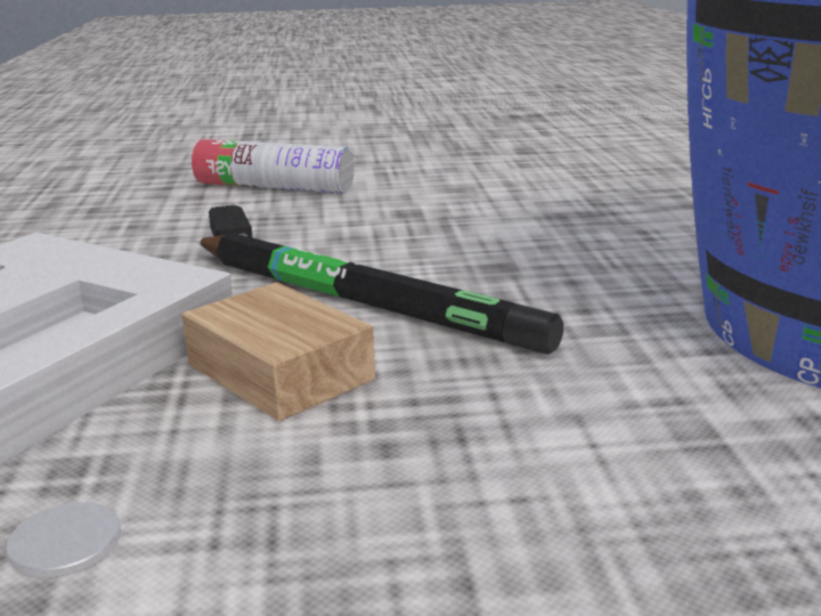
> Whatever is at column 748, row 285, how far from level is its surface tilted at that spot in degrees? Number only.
79
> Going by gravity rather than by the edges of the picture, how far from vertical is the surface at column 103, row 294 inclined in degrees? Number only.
0
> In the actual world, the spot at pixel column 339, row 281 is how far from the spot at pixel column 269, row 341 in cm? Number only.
5.7
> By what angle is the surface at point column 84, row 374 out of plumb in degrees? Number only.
0
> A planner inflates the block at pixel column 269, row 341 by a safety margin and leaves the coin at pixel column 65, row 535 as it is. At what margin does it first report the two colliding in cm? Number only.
4.2
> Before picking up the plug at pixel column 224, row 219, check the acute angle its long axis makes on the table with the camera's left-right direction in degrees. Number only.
72
